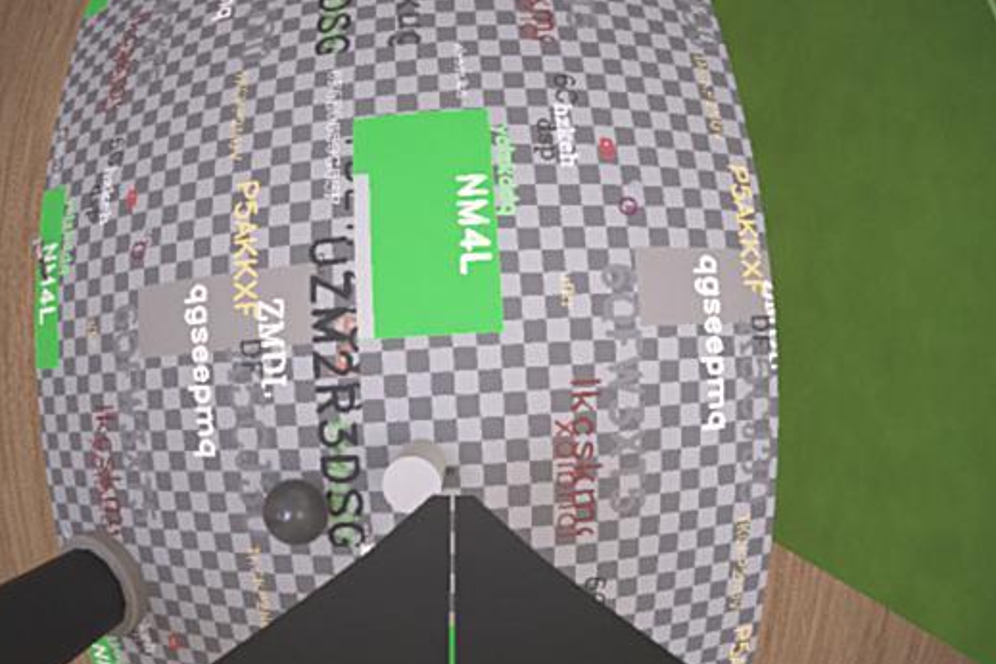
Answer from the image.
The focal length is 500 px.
Quick one: lateral offset from the jaws to the ball? Tell me briefly.
My estimate is 9cm left.
Please estimate how far the bolt lies ahead of the gripper tips along its pointing axis. Tell me briefly.
Estimated 18cm.
How far left/right must the TCP travel to sit in line with the cylinder? Tell me briefly.
Should be 2cm left.
Relative to my gripper, is the surface at (657, 256) on the left or the right? Tell me briefly.
Right, I think.
Break down the path from the hand to the surface at (451, 77) into its three gripper-frame parts. Tell me briefly.
Move 0cm left, 24cm up and 18cm forward.
